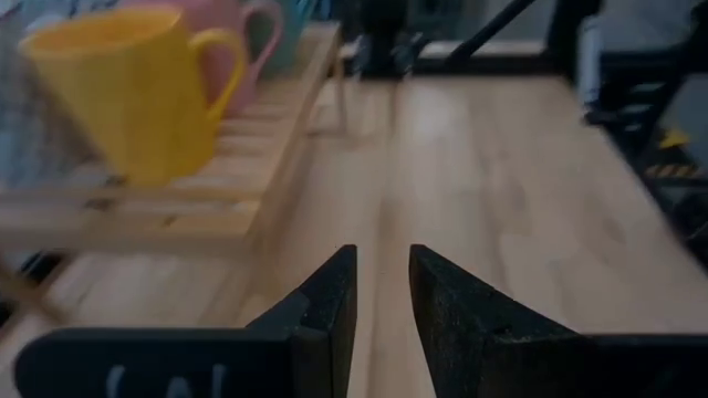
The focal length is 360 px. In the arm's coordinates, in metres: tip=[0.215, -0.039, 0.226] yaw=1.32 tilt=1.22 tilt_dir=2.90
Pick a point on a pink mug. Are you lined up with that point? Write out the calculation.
Pink mug: pixel (212, 17)
Where the gripper would land, going straight down: below the picture
Gap right in the picture: about -0.120 m
Gap up in the picture: about 0.226 m
Picture right, in the arm's axes = (cos(yaw), sin(yaw)) = (cos(1.32), sin(1.32)) = (0.248, 0.969)
Picture up, in the arm's axes = (-sin(yaw), cos(yaw)) = (-0.969, 0.248)
Move = gap right * picture right + gap up * picture up = -0.120 * (0.248, 0.969) + 0.226 * (-0.969, 0.248) = (-0.249, -0.060) m
Goal = tip + move = (0.215, -0.039) + (-0.249, -0.060) = (-0.034, -0.099) m
Length of the move = sqrt((-0.249)^2 + (-0.060)^2) = 0.256 m
Lined up (within 0.02 m)? 0.256 >= 0.02, so no
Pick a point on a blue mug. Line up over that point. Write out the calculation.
Blue mug: pixel (299, 18)
Where the gripper would land, going straight down: below the picture
Gap right in the picture: about -0.076 m
Gap up in the picture: about 0.366 m
Picture right, in the arm's axes = (cos(yaw), sin(yaw)) = (cos(1.32), sin(1.32)) = (0.248, 0.969)
Picture up, in the arm's axes = (-sin(yaw), cos(yaw)) = (-0.969, 0.248)
Move = gap right * picture right + gap up * picture up = -0.076 * (0.248, 0.969) + 0.366 * (-0.969, 0.248) = (-0.374, 0.017) m
Goal = tip + move = (0.215, -0.039) + (-0.374, 0.017) = (-0.159, -0.022) m
Length of the move = sqrt((-0.374)^2 + 0.017^2) = 0.374 m
Lined up before moving (within 0.02 m)? 0.374 >= 0.02, so no
